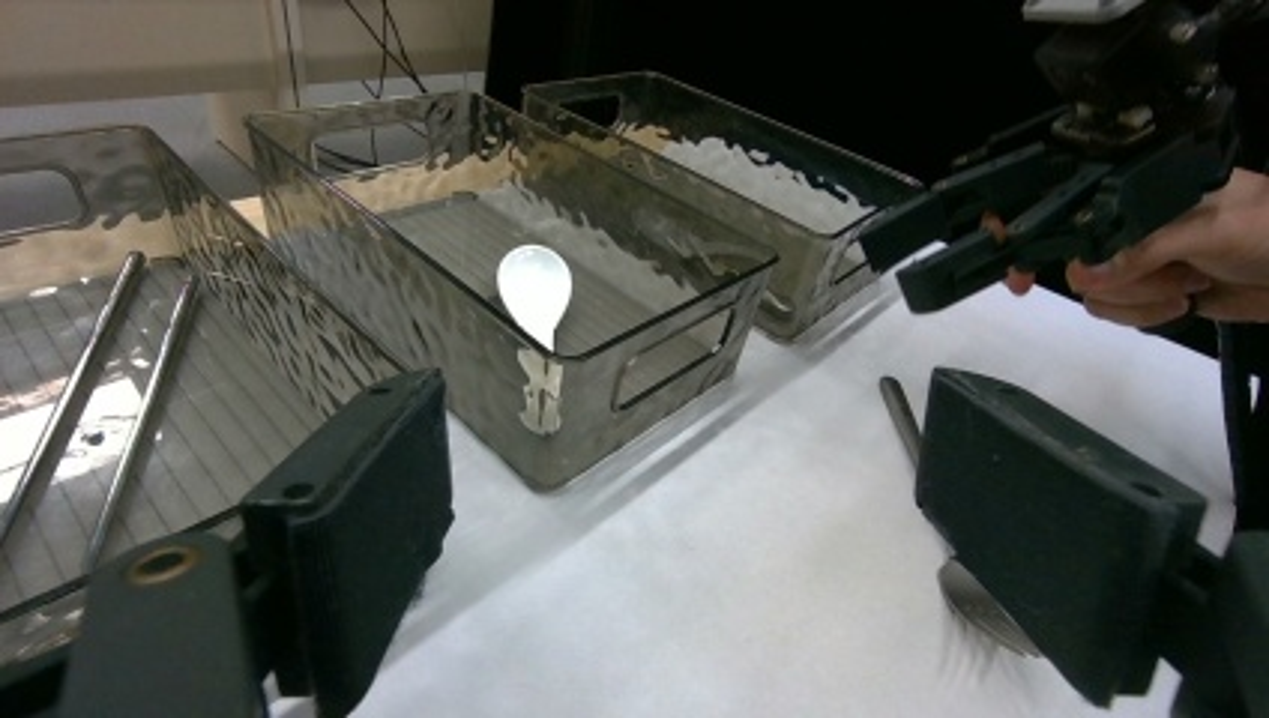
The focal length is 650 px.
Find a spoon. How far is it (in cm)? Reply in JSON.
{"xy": [534, 276], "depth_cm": 37.3}
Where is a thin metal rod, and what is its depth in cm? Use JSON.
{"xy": [73, 396], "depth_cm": 26.7}
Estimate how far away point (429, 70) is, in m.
1.72
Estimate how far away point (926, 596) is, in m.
0.27
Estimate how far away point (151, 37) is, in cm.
131.5
